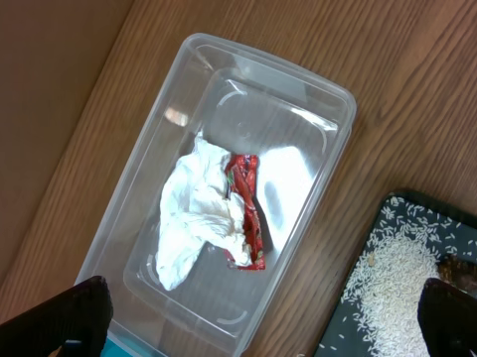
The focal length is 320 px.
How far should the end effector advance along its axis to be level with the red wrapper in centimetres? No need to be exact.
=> About 29 cm.
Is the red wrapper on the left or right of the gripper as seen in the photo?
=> Easy: left.
